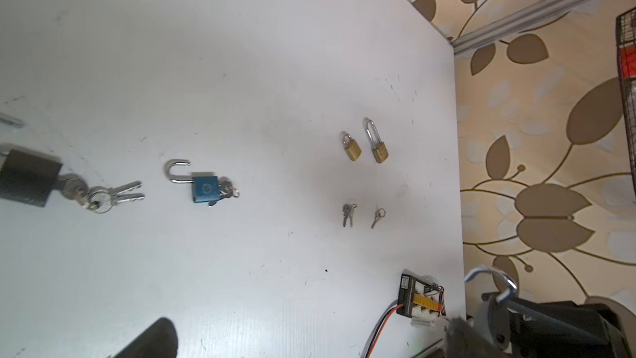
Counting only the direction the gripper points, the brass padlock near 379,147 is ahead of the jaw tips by fifteen inches.
